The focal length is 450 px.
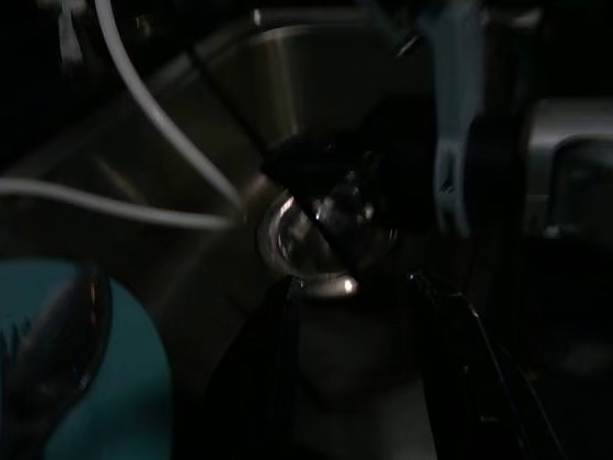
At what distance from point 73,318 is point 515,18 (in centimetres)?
53.4

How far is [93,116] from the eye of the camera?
0.429m

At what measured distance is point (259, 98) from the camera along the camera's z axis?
1.975 ft

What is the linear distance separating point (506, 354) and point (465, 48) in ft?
0.455

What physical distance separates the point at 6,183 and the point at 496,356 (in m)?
0.386

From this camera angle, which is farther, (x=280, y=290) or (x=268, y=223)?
(x=268, y=223)

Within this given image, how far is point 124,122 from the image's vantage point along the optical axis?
442mm

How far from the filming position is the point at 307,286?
478 mm

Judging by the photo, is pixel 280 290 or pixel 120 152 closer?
pixel 280 290

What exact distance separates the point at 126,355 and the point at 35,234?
0.774 feet

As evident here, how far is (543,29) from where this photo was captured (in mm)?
480

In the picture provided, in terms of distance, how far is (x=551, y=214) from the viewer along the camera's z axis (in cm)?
18.4

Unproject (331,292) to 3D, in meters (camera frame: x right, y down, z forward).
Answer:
(0.027, 0.067, 0.474)

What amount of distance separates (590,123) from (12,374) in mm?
261

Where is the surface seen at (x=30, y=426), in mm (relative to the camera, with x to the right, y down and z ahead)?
(-110, 78, 182)

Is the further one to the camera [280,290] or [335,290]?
[335,290]

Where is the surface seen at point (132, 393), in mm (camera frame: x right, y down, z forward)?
(-71, 68, 187)

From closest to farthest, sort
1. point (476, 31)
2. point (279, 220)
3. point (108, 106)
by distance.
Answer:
point (476, 31) → point (108, 106) → point (279, 220)

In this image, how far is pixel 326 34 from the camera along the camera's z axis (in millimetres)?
567

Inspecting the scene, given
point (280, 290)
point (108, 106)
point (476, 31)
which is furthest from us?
point (108, 106)

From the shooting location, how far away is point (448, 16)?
0.544 ft

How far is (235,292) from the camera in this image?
1.651ft

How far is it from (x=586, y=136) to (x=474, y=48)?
0.184 feet
